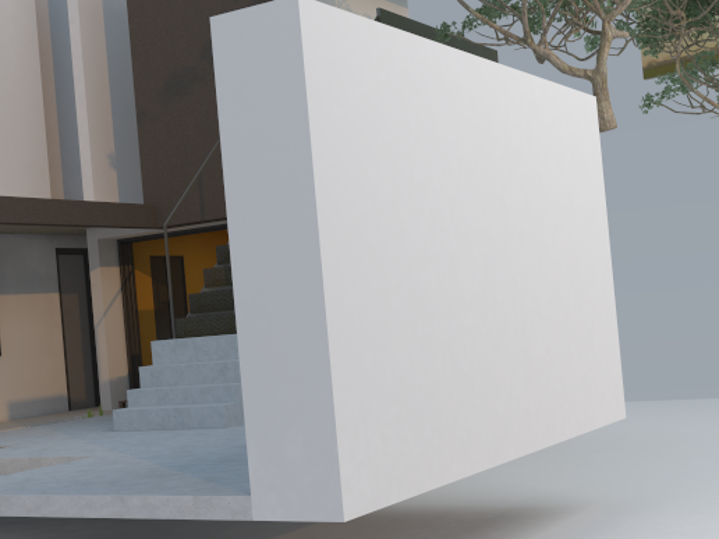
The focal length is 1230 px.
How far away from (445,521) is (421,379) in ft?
10.1

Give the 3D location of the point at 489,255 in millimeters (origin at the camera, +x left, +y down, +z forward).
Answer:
(-745, -79, 7176)

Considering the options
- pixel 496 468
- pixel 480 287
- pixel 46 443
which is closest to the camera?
pixel 480 287

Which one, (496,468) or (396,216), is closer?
(396,216)

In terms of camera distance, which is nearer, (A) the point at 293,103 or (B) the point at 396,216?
(A) the point at 293,103

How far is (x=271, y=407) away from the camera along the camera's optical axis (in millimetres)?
5610

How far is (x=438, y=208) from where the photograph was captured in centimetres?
662

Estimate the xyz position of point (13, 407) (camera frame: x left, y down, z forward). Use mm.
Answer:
(4033, 1608, 14047)

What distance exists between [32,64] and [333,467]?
1079cm

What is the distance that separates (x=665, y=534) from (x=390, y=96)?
3.55 meters

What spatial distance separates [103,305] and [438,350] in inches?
341

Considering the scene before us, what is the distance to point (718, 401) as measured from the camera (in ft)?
55.4

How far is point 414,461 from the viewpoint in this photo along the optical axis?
6.09 metres

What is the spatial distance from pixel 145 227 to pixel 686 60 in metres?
13.1

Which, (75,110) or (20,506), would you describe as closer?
(20,506)

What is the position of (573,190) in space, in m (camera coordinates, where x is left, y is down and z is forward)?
(-1.45, -0.54, 8.58)

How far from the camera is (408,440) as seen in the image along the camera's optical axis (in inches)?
238

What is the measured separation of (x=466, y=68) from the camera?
23.4 feet

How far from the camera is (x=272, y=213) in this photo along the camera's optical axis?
560 cm

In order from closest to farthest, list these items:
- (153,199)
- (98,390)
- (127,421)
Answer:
(127,421), (153,199), (98,390)

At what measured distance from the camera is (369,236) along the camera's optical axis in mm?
5904

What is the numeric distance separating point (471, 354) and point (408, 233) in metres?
0.92

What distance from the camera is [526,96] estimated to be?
794 centimetres
